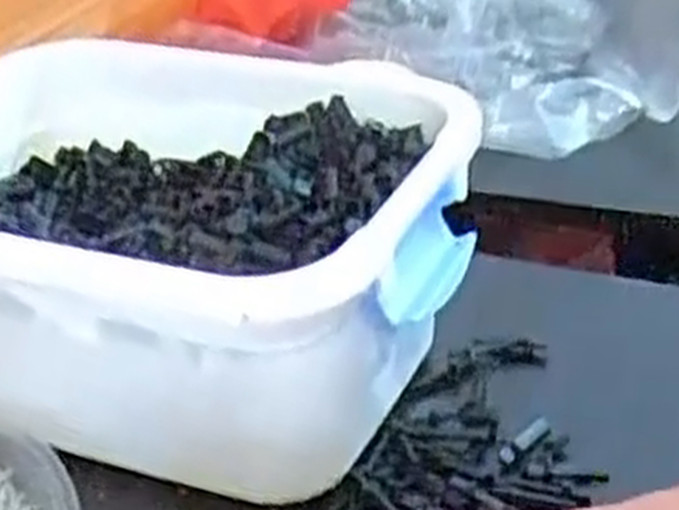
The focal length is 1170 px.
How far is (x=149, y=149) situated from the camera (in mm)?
605

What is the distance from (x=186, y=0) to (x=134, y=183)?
292 millimetres

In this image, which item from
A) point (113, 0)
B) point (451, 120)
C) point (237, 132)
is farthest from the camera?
point (113, 0)

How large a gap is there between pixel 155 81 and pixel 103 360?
177mm

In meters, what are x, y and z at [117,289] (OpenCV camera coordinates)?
(-0.081, 0.013, 0.427)

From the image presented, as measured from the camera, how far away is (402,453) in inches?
19.44

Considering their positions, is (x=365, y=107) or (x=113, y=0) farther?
(x=113, y=0)

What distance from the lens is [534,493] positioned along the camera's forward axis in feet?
1.547

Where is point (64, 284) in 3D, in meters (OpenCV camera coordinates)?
(-0.103, 0.011, 0.437)

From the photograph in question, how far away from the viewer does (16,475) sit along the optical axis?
18.76 inches

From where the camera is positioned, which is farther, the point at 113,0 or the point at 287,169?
the point at 113,0

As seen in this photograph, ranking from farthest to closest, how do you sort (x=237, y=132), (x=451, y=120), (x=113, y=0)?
(x=113, y=0) → (x=237, y=132) → (x=451, y=120)

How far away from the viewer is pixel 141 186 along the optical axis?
0.587 metres

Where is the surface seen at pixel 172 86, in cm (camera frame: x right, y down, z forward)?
(-8.2, -8.3, 58.6)

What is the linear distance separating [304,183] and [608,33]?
0.368 meters

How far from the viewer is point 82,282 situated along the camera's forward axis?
43.4 cm

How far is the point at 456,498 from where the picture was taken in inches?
18.66

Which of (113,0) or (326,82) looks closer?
(326,82)

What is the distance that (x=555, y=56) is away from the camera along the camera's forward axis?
81.8 cm

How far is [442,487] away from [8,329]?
190 millimetres

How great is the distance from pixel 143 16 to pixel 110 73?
0.630ft

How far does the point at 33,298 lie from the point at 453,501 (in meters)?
0.187

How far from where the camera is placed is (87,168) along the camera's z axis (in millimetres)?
608
